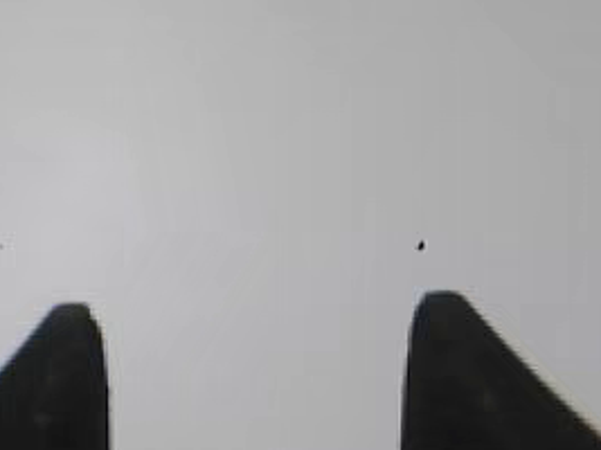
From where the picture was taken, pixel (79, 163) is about 0.359 m away.
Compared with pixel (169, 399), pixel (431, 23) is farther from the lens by 0.058 m.
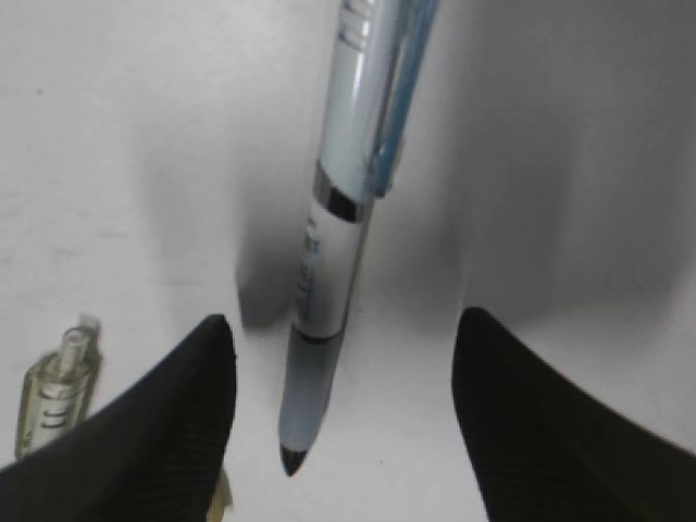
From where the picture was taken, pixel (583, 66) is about 0.099 m away.
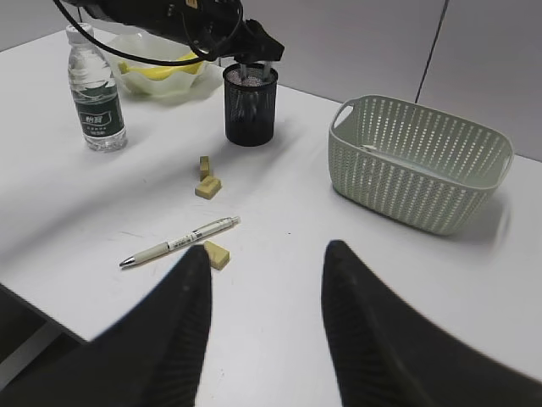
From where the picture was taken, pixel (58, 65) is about 0.816 m away.
